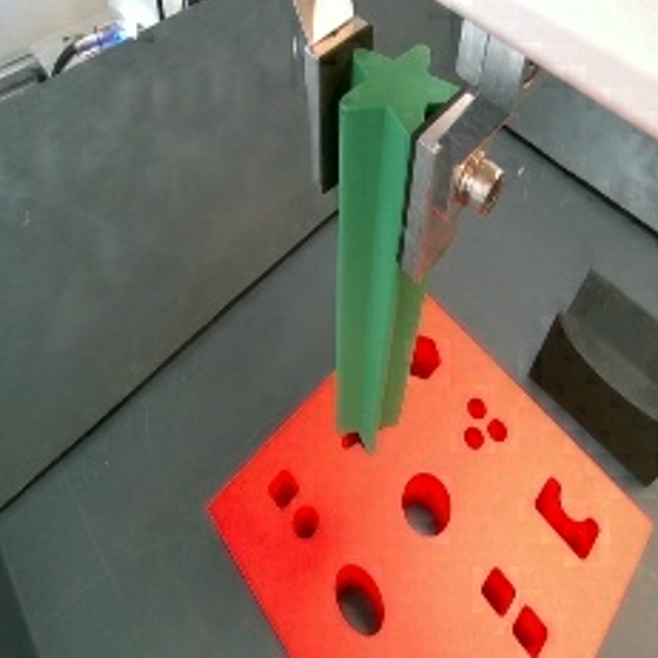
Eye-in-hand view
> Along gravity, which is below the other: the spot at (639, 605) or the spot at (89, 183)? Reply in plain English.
Of the spot at (639, 605) and the spot at (89, 183), the spot at (639, 605) is lower.
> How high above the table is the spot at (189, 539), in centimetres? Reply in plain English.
Measured up from the table, the spot at (189, 539) is at 0.0 centimetres.
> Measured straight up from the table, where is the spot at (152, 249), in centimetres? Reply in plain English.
The spot at (152, 249) is 6.2 centimetres above the table.
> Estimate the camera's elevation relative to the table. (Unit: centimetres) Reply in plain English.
The lens's height over the table is 37.2 centimetres.
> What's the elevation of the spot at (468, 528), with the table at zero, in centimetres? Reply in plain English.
Relative to the table, the height of the spot at (468, 528) is 5.0 centimetres.
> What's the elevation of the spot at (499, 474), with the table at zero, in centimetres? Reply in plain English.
Relative to the table, the height of the spot at (499, 474) is 5.0 centimetres.
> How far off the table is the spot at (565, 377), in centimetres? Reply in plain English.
The spot at (565, 377) is 2.9 centimetres above the table.
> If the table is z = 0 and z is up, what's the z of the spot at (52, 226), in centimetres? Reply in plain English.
Measured up from the table, the spot at (52, 226) is at 10.2 centimetres.
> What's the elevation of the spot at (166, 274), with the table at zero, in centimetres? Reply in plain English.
Measured up from the table, the spot at (166, 274) is at 4.5 centimetres.
